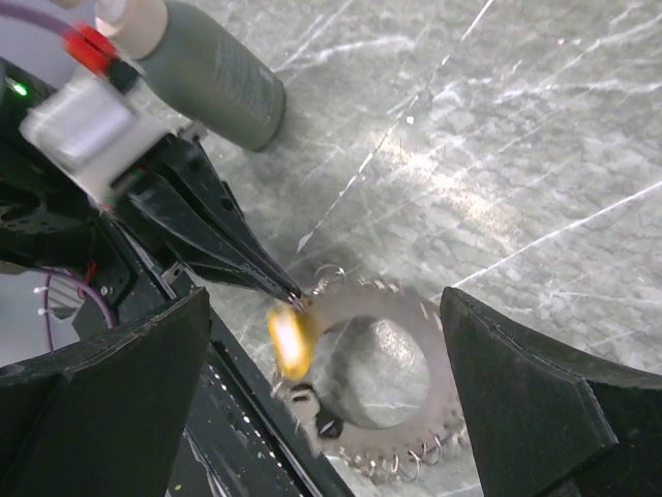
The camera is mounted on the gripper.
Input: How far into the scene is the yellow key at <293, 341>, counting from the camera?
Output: 11.1in.
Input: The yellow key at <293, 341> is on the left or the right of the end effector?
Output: Left.
